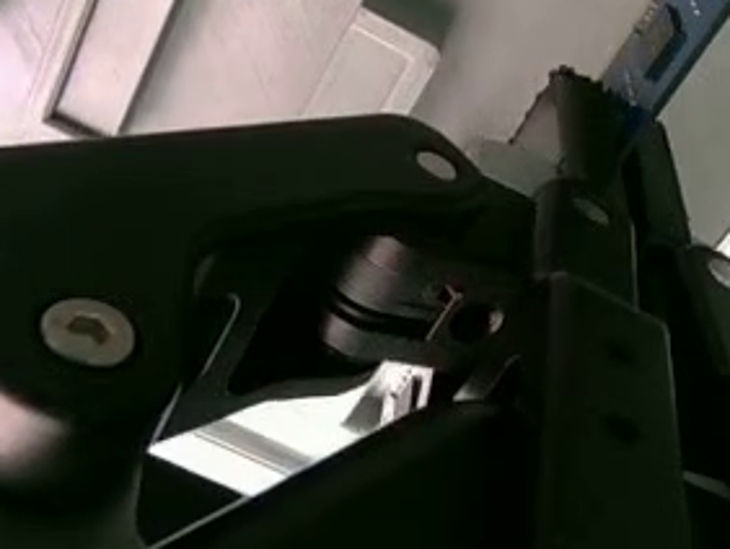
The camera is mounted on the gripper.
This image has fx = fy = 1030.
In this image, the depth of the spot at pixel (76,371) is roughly 0.08 m.
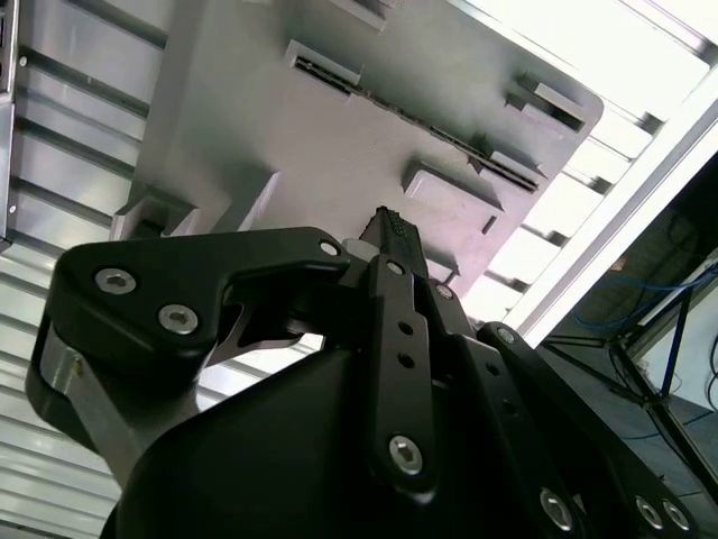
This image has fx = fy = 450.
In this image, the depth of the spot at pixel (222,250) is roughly 0.10 m.
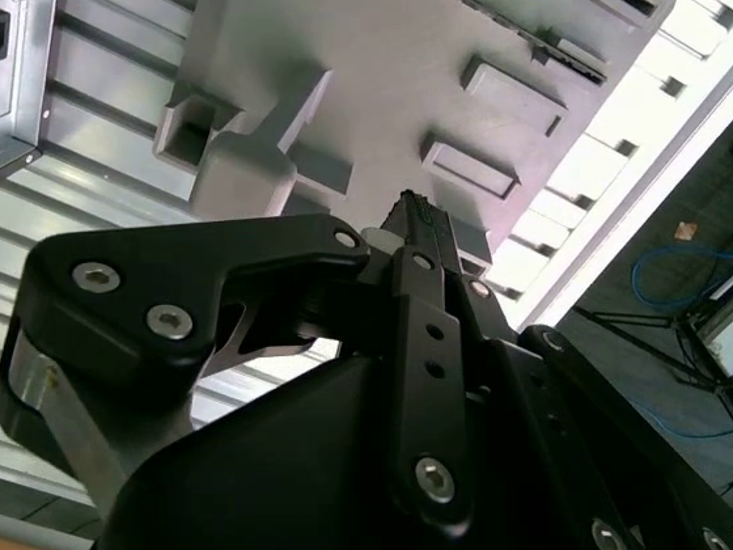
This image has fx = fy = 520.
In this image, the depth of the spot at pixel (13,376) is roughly 0.08 m.
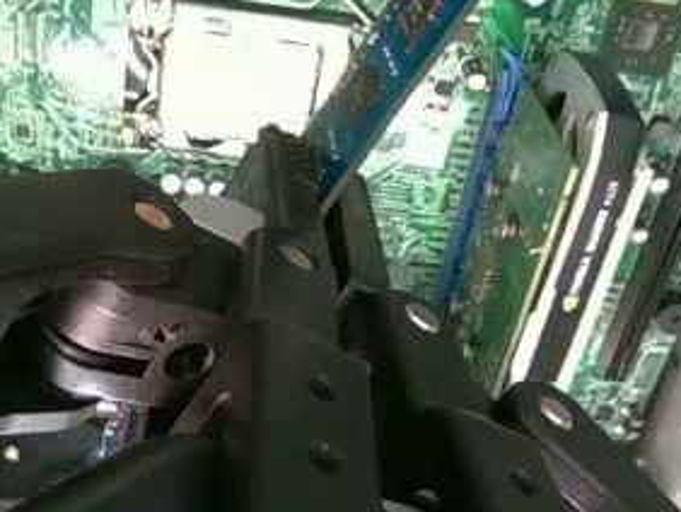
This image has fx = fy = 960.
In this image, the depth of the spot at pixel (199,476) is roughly 0.09 m.
